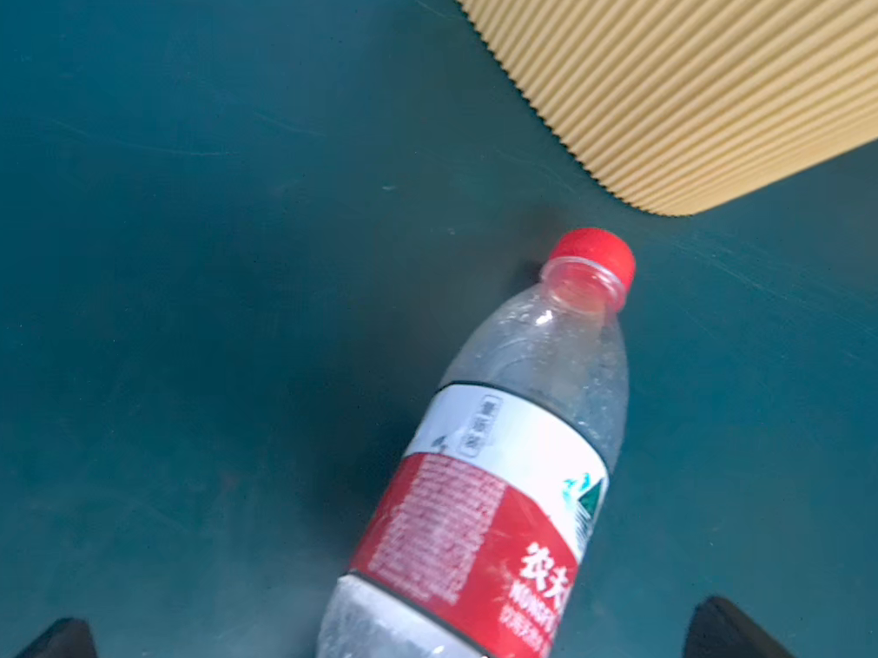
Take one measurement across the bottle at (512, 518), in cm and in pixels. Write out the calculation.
True size ≈ 5.7 cm
Opposite edges: (393, 477), (586, 544)
Size in pixels = √((586 - 393)² + (544 - 477)²) = 204 px
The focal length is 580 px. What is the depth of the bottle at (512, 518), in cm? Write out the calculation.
Depth = focal length × true size / size in pixels = 580 × 5.7 / 204 = 16.2 cm
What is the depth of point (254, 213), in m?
0.227
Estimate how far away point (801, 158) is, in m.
0.217
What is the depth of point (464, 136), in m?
0.257
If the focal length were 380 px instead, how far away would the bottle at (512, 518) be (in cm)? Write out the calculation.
Depth = focal length × true size / size in pixels = 380 × 5.7 / 204 = 10.6 cm
